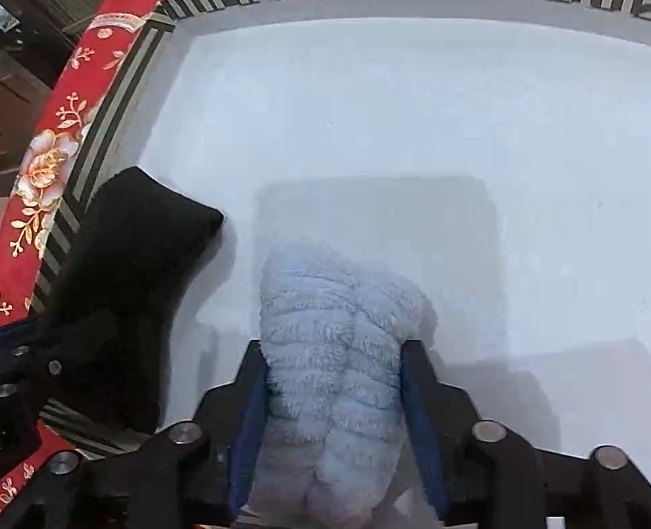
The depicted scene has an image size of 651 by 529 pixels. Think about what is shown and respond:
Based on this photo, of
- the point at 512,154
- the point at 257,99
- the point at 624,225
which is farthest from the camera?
the point at 257,99

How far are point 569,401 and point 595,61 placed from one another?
5.71 inches

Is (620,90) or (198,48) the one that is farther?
(198,48)

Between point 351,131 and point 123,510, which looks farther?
point 351,131

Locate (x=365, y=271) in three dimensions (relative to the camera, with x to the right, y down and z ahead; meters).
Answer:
(0.011, 0.002, 0.117)

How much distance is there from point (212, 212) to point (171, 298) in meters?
0.042

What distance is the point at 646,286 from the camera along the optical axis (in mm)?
117

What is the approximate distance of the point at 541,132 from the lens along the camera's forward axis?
0.143 metres

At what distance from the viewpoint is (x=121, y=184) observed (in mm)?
160

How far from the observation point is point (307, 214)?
164 mm

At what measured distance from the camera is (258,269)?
6.48 inches

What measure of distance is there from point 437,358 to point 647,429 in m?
0.084

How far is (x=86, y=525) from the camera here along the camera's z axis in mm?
55

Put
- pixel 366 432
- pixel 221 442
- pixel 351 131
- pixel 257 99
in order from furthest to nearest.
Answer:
pixel 257 99 > pixel 351 131 > pixel 366 432 > pixel 221 442

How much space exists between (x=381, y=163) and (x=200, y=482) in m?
0.131

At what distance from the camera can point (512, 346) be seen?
12.9cm

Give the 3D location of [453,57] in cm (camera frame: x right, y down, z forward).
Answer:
(5.7, -9.2, 16.3)

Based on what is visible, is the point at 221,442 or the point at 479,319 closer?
the point at 221,442

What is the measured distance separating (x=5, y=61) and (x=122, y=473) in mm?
1191

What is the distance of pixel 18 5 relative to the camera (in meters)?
0.667

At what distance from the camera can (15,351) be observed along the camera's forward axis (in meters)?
0.108

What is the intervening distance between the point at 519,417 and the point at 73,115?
0.309 meters

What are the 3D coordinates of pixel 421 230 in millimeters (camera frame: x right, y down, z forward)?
(35, -12, 149)
